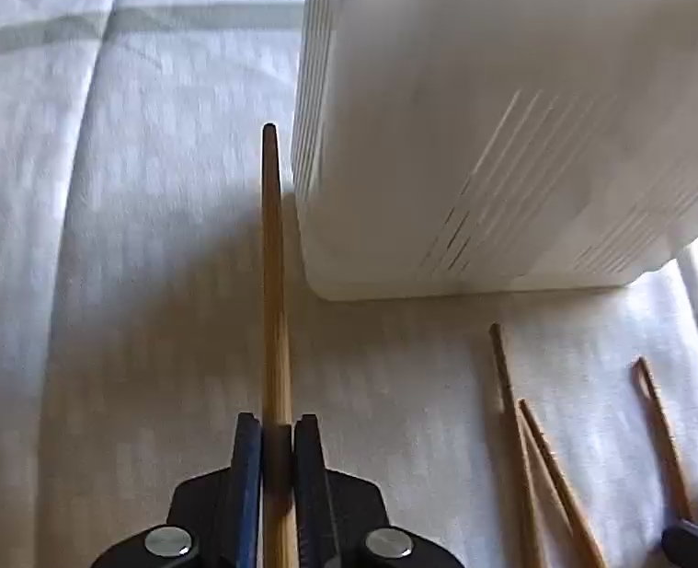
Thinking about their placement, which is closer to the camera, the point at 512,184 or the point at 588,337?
the point at 512,184

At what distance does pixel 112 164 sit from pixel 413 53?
13.9 cm

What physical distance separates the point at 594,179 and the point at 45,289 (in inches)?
6.36

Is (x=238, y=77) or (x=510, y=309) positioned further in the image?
(x=238, y=77)

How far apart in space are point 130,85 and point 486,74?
0.166 metres

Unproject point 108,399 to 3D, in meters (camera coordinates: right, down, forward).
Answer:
(-0.069, 0.033, 0.151)

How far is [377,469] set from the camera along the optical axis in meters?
0.156

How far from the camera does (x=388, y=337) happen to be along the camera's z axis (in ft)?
0.574

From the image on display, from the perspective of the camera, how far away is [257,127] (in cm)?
20.5

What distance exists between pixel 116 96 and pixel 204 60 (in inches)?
1.59

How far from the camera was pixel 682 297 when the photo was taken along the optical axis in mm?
205

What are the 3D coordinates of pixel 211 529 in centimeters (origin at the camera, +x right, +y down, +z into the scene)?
(-2.1, 3.9, 8.2)

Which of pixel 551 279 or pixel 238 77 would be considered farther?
pixel 238 77

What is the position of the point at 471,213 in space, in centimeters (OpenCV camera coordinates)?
(3.0, -1.7, 13.4)

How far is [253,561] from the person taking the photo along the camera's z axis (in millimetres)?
78

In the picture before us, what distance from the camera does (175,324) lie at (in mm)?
165

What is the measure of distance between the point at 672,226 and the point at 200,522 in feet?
0.502

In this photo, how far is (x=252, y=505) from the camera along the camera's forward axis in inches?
3.48

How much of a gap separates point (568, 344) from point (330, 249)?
0.095 metres

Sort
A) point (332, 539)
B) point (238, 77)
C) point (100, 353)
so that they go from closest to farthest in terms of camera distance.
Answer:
point (332, 539) → point (100, 353) → point (238, 77)

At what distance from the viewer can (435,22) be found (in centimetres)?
8.0

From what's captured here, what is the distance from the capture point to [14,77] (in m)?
0.201

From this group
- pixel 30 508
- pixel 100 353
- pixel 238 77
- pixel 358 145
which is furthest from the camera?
pixel 238 77
